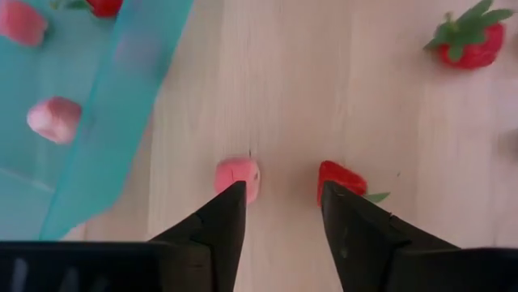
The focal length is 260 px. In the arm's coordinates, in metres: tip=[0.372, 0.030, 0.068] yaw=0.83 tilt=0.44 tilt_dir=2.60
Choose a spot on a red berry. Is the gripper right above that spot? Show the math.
Red berry: pixel (333, 173)
Going straight down, the gripper lands at: (286, 184)
Gap right in the image ~ 0.030 m
Gap up in the image ~ 0.009 m
Image right, in the arm's axes = (cos(yaw), sin(yaw)) = (cos(0.83), sin(0.83)) = (0.675, 0.738)
Image up, in the arm's axes = (-sin(yaw), cos(yaw)) = (-0.738, 0.675)
Move = gap right * image right + gap up * image up = 0.030 * (0.675, 0.738) + 0.009 * (-0.738, 0.675) = (0.014, 0.028) m
New position = tip + move = (0.372, 0.030) + (0.014, 0.028) = (0.386, 0.058) m
Length of the move = sqrt(0.014**2 + 0.028**2) = 0.031 m
Lined up (within 0.02 m)? 0.031 >= 0.02, so no
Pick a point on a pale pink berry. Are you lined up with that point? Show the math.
Pale pink berry: pixel (54, 114)
Going straight down, the gripper lands at: (286, 184)
Gap right in the image ~ -0.156 m
Gap up in the image ~ 0.049 m
Image right, in the arm's axes = (cos(yaw), sin(yaw)) = (cos(0.83), sin(0.83)) = (0.675, 0.738)
Image up, in the arm's axes = (-sin(yaw), cos(yaw)) = (-0.738, 0.675)
Move = gap right * image right + gap up * image up = -0.156 * (0.675, 0.738) + 0.049 * (-0.738, 0.675) = (-0.141, -0.082) m
New position = tip + move = (0.372, 0.030) + (-0.141, -0.082) = (0.231, -0.052) m
Length of the move = sqrt((-0.141)**2 + (-0.082)**2) = 0.163 m
Lined up (within 0.02 m)? 0.163 >= 0.02, so no
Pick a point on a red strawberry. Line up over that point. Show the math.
Red strawberry: pixel (466, 43)
Going straight down, the gripper lands at: (286, 184)
Gap right in the image ~ 0.109 m
Gap up in the image ~ 0.084 m
Image right, in the arm's axes = (cos(yaw), sin(yaw)) = (cos(0.83), sin(0.83)) = (0.675, 0.738)
Image up, in the arm's axes = (-sin(yaw), cos(yaw)) = (-0.738, 0.675)
Move = gap right * image right + gap up * image up = 0.109 * (0.675, 0.738) + 0.084 * (-0.738, 0.675) = (0.012, 0.137) m
New position = tip + move = (0.372, 0.030) + (0.012, 0.137) = (0.384, 0.167) m
Length of the move = sqrt(0.012**2 + 0.137**2) = 0.138 m
Lined up already (within 0.02 m)? 0.138 >= 0.02, so no
